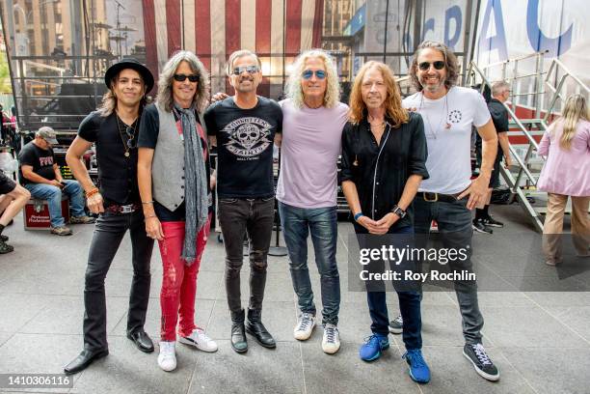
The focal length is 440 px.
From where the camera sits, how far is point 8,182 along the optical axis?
17.6ft

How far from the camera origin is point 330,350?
2912 millimetres

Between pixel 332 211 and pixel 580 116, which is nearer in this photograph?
pixel 332 211

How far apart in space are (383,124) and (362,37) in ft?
16.6

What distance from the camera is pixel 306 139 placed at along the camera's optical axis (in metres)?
2.79

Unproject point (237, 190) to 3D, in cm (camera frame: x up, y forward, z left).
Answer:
(4, 279, 37)

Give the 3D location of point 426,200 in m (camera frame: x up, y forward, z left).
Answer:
(-0.02, 2.79, -0.84)

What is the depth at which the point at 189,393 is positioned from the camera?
2.45 meters

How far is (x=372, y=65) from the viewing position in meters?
2.58

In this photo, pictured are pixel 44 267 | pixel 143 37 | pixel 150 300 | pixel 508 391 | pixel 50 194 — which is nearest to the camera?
pixel 508 391

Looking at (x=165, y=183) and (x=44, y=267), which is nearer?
(x=165, y=183)

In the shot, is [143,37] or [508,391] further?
[143,37]

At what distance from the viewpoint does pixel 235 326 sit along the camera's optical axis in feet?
10.0

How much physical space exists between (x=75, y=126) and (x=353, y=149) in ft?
21.5

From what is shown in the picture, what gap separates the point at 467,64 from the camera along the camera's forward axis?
7.11 metres

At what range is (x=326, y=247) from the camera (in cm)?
292

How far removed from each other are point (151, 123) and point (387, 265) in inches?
67.9

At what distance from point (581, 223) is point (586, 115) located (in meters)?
1.27

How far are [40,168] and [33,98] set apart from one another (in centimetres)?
192

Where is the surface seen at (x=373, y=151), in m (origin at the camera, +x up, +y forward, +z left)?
(0.27, 2.55, -0.46)

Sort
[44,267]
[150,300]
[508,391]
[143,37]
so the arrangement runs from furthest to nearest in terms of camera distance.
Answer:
[143,37], [44,267], [150,300], [508,391]

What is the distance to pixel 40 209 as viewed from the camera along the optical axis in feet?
20.6

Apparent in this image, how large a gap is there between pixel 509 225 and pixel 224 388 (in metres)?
5.82
